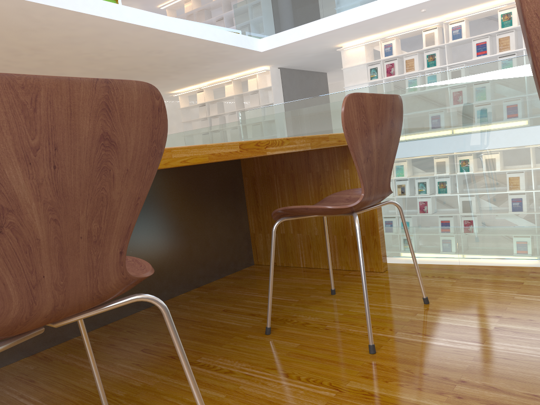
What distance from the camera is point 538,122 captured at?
172 cm

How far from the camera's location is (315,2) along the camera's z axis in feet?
24.4

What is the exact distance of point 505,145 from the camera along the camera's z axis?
1786 millimetres

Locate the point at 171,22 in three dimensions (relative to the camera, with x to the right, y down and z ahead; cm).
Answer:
(-142, -259, 674)

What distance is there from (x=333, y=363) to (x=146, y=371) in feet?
1.72

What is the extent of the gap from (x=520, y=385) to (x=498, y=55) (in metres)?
7.13

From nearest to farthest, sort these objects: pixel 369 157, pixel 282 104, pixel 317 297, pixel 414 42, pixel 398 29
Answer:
pixel 369 157 < pixel 317 297 < pixel 282 104 < pixel 398 29 < pixel 414 42

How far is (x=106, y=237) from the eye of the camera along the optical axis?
0.67 meters

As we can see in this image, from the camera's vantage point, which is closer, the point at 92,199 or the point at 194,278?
the point at 92,199

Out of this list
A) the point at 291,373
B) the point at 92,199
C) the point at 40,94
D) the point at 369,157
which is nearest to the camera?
the point at 40,94

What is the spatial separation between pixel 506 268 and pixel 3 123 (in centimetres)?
183

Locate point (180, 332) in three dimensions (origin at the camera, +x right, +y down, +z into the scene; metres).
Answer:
(-0.30, 0.44, 1.59)

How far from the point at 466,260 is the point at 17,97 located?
272 inches

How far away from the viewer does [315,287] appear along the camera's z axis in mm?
1916

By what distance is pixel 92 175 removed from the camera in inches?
25.1

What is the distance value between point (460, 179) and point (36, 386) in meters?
1.66

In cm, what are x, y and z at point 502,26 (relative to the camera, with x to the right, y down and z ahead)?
(340, -257, 683)

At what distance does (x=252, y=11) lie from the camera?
8221 mm

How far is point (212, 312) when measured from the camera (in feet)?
5.77

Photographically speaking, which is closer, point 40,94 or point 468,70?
point 40,94

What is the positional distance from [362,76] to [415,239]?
6806 mm

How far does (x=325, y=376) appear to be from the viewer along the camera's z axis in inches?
45.5

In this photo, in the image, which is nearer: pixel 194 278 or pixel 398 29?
pixel 194 278
